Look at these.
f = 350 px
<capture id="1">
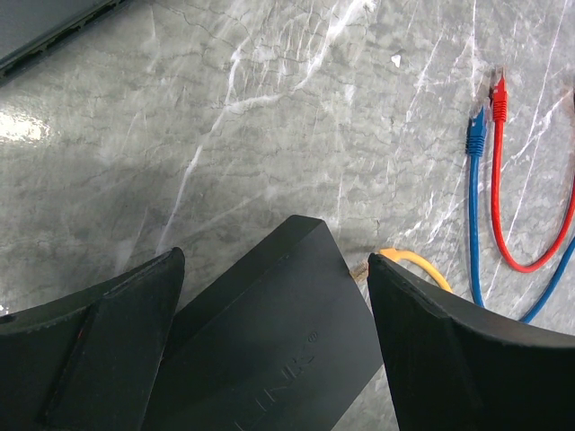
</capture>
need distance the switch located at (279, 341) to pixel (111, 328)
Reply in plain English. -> Close to 80 millimetres.
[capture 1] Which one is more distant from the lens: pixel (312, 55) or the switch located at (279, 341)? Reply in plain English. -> The farther one is pixel (312, 55).
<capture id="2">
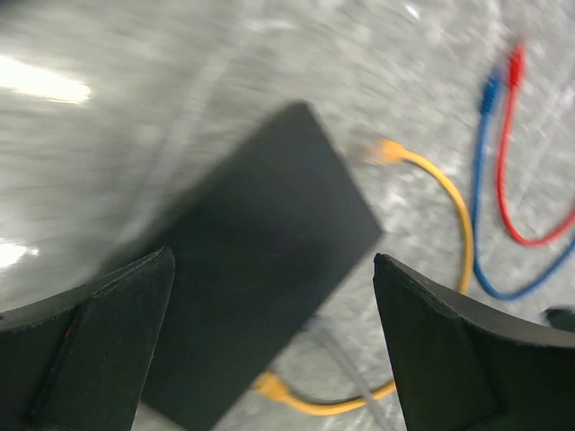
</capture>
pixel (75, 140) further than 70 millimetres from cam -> Yes.
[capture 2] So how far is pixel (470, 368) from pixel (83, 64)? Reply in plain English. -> Just about 175 millimetres.
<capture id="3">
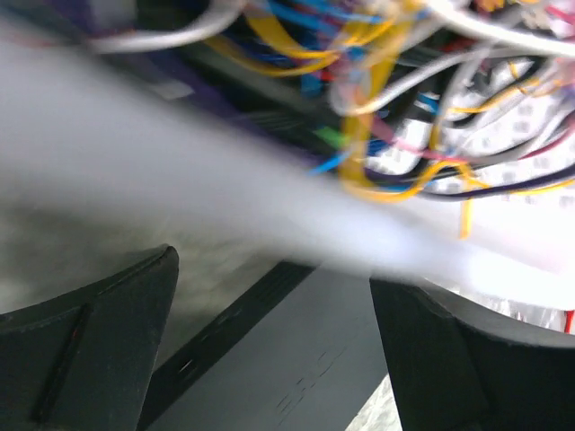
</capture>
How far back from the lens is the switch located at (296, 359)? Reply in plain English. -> Close to 181 millimetres.
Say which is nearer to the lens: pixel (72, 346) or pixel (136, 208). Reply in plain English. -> Pixel (72, 346), by the look of it.
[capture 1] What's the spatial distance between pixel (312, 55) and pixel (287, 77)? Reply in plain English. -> Roughly 21 millimetres in a straight line.
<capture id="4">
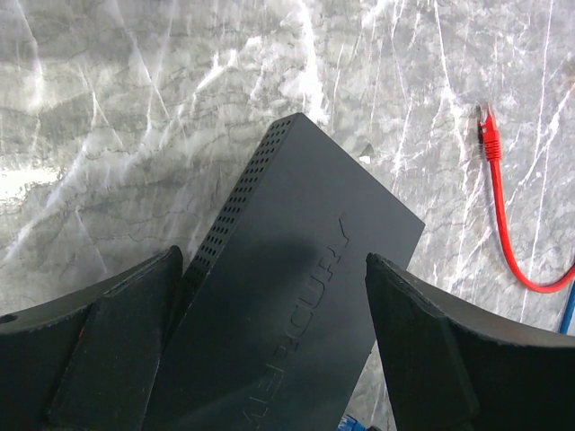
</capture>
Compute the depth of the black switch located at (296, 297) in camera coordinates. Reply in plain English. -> Estimated at 152 millimetres.
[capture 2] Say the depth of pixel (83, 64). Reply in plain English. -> Close to 148 millimetres.
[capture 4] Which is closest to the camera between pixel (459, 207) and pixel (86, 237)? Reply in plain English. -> That's pixel (86, 237).
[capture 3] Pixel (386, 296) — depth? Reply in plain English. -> 125 millimetres.
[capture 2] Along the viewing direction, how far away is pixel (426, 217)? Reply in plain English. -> 274 millimetres or so.
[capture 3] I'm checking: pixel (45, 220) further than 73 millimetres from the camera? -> Yes.
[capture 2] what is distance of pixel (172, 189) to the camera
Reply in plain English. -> Roughly 176 millimetres.
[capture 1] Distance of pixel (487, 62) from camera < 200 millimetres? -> No.
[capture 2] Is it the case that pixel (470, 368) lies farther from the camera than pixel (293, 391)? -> No.
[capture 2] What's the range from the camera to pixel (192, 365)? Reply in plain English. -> Estimated at 172 millimetres.
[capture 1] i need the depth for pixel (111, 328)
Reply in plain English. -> About 92 millimetres from the camera.
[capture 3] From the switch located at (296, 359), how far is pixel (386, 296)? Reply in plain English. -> Around 78 millimetres, point to point.
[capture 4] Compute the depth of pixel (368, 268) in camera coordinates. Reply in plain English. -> Close to 144 millimetres.
